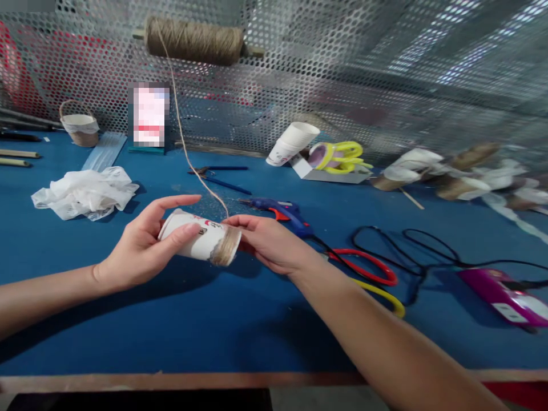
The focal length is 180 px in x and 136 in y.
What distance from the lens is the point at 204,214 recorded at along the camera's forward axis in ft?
1.042

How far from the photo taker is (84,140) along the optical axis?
27.5cm

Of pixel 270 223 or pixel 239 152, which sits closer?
pixel 270 223

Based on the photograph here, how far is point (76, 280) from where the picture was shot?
101 mm

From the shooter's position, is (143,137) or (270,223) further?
(143,137)

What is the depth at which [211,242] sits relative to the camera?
6.59 inches

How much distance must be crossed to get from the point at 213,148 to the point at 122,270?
49.4cm

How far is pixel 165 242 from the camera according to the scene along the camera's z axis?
138mm

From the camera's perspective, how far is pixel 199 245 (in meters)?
0.164

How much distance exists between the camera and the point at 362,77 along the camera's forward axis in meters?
0.485

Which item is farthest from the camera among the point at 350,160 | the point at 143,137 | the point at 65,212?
the point at 350,160

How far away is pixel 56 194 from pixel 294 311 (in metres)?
0.411

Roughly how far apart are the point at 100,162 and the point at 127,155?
0.225ft

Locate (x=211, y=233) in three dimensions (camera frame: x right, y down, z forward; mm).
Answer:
(-56, 36, 171)

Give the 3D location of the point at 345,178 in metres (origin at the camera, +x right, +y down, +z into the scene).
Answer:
(0.163, -0.092, 0.600)

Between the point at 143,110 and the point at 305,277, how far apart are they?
506 millimetres

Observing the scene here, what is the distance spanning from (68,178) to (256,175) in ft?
1.336

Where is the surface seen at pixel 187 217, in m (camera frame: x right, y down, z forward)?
(-0.083, 0.017, 0.173)

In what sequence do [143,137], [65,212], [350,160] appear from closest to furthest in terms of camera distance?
[65,212]
[143,137]
[350,160]

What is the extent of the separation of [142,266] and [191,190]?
25.4cm

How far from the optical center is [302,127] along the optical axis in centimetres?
49.3

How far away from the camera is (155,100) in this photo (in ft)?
1.136

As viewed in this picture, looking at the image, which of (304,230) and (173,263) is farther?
(304,230)
